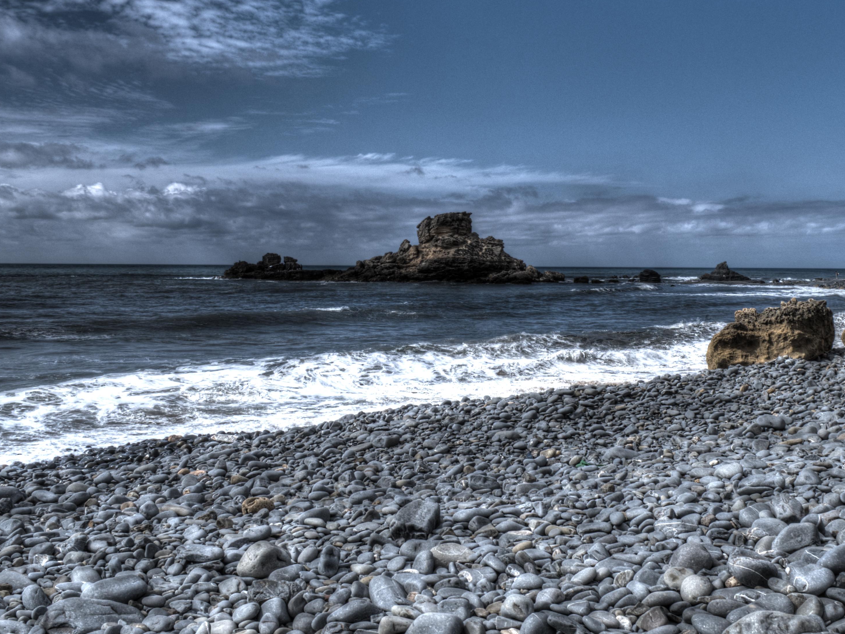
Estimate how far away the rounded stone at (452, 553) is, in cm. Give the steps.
Endpoints: (431, 554), (472, 551)
Real size ≈ 28.5 cm
Size in the image = sqrt((472 - 431)^2 + (554 - 551)^2) = 41 px
Focal length ≈ 680 px
Depth = focal length * real size / size in the image = 680 * 28.5 / 41 = 472.7 cm
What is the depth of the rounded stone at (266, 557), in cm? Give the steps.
Endpoints: (236, 573), (281, 548)
Real size ≈ 35.3 cm
Size in the image = sqrt((281 - 236)^2 + (573 - 548)^2) = 51 px
Depth = focal length * real size / size in the image = 680 * 35.3 / 51 = 470.7 cm
